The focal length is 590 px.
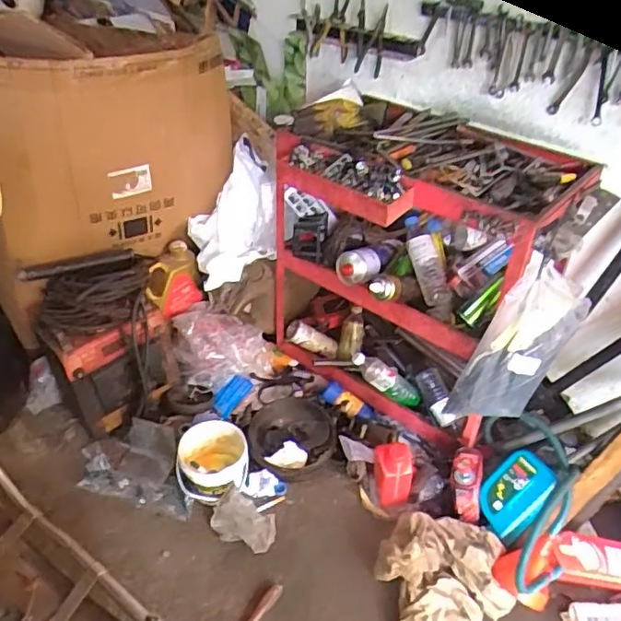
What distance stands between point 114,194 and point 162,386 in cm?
53.2

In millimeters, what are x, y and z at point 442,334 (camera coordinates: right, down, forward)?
(304, 56, 1363)

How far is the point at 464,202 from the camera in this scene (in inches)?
45.01

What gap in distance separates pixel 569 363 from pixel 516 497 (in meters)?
0.41

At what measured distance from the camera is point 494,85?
133.9cm

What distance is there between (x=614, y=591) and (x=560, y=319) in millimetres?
632

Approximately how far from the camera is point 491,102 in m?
1.38

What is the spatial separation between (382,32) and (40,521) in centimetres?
130.1

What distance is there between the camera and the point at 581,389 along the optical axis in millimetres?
1536

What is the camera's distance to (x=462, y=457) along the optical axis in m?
1.37

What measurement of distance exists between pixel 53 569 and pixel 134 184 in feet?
2.93

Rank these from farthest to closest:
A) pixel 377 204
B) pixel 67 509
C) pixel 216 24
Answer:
1. pixel 216 24
2. pixel 67 509
3. pixel 377 204

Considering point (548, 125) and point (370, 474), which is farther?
point (370, 474)

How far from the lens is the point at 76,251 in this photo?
1605 mm

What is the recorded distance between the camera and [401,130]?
4.650 feet

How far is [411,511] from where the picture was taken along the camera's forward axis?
55.73 inches

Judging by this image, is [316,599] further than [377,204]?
Yes

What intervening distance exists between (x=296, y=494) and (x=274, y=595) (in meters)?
0.27

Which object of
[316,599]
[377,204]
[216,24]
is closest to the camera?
[377,204]

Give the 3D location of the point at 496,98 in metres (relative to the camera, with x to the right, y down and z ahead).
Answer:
(0.428, -0.490, 1.367)

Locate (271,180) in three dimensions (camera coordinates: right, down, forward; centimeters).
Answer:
(-9.9, -32.8, 149.1)

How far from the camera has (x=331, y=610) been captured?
1289mm

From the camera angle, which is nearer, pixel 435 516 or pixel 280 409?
pixel 435 516
